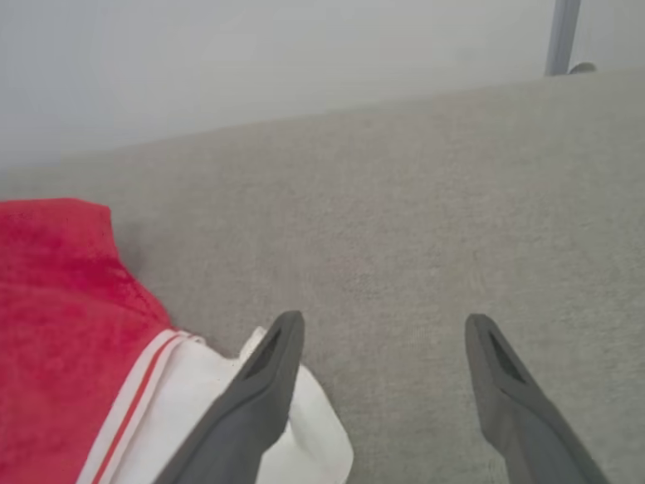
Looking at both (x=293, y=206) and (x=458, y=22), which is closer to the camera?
(x=293, y=206)

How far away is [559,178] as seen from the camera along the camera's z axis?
248 mm

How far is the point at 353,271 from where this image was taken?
0.23m

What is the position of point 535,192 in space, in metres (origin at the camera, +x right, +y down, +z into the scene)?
(0.133, -0.031, 0.244)

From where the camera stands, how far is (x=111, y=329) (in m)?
0.22

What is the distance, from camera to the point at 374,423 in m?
0.18

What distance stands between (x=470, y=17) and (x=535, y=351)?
1.399 feet

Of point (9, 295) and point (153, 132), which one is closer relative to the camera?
point (9, 295)

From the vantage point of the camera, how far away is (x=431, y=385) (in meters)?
0.18

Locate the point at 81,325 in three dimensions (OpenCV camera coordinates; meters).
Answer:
(-0.116, 0.041, 0.215)

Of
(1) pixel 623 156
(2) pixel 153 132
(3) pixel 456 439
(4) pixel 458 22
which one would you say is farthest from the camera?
(2) pixel 153 132

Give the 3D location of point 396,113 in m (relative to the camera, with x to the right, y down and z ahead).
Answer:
(0.064, -0.110, 0.352)

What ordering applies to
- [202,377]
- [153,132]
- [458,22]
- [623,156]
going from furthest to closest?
[153,132]
[458,22]
[623,156]
[202,377]

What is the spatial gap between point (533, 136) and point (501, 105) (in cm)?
5.5

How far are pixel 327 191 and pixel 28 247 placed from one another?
0.17 m

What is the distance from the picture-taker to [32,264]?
230mm

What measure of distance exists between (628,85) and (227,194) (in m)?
0.34

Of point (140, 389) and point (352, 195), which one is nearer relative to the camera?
point (140, 389)

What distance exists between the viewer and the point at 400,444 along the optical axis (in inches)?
6.63

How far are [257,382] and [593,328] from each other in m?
0.17

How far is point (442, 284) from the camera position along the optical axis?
8.40 inches

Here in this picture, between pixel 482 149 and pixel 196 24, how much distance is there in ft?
1.18

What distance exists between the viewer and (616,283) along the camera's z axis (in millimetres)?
189
